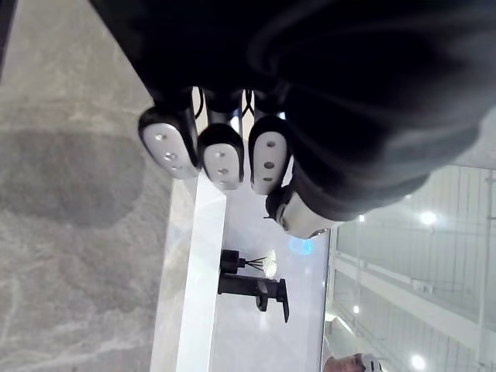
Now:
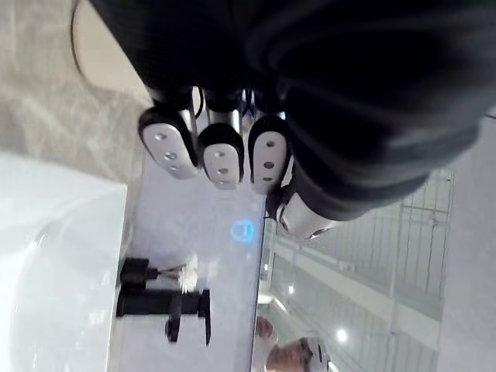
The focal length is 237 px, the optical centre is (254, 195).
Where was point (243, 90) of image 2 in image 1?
on the gripper
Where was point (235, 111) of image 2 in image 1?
on the gripper
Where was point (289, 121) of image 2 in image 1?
on the gripper
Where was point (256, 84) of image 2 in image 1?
on the gripper
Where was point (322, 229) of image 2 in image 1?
on the gripper
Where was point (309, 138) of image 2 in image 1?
on the gripper
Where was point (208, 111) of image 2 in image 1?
on the gripper
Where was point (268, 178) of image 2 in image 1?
on the gripper
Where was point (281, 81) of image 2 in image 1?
on the gripper
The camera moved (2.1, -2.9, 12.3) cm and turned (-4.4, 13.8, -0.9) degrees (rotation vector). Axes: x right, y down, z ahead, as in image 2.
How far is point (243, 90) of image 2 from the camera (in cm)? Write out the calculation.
Match in image 1: it moves with the camera, so can't triangulate
Estimated depth ≈ 8.8 cm
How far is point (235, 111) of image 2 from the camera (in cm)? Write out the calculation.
Match in image 1: it moves with the camera, so can't triangulate
Estimated depth ≈ 10.8 cm
